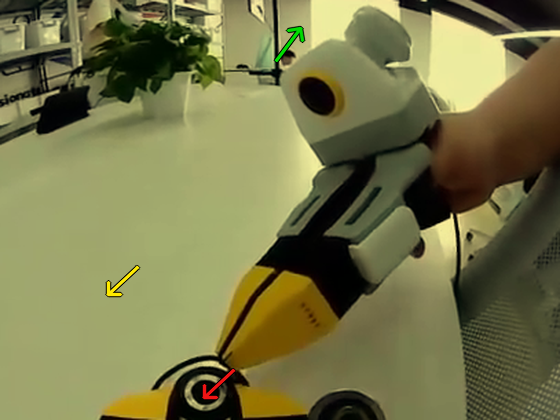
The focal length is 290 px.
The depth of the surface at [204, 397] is 0.108 m.
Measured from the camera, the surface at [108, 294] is 0.174 m away.
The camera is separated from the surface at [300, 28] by 4.573 m.
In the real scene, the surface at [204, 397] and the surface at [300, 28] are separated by 5.628 m, point to point.
